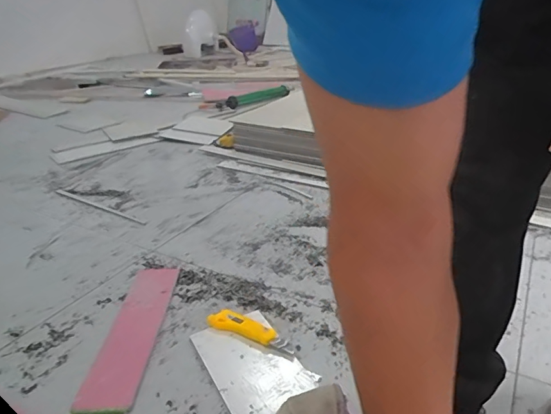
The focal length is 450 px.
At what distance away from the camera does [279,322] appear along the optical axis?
2.650ft

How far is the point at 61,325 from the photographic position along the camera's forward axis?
0.78m

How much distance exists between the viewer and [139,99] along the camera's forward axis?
2.00 metres

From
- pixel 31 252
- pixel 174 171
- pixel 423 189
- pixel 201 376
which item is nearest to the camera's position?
pixel 423 189

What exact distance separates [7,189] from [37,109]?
0.65m

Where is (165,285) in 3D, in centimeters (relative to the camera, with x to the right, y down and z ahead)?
(-21.3, 15.2, 87.6)

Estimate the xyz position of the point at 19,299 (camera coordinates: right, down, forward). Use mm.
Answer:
(-455, 164, 815)

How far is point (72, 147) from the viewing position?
142.9 cm

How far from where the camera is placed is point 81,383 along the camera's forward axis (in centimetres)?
66.5

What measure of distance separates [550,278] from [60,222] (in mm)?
1099

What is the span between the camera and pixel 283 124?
56.68 inches

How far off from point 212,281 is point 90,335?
9.58 inches

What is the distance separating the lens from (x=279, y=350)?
29.06 inches

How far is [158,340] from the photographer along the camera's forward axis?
2.496 feet

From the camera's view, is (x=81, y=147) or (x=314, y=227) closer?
(x=314, y=227)

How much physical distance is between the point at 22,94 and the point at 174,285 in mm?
1322

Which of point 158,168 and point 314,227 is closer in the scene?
point 314,227

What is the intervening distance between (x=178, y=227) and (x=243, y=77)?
1.63m

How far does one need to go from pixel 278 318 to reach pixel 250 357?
109mm

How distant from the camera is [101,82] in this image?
2.17 meters

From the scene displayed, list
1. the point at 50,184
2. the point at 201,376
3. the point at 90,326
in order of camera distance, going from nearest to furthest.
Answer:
the point at 201,376 → the point at 90,326 → the point at 50,184

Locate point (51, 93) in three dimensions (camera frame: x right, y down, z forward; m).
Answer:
(-0.929, -0.470, 1.875)

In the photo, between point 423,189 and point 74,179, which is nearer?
point 423,189
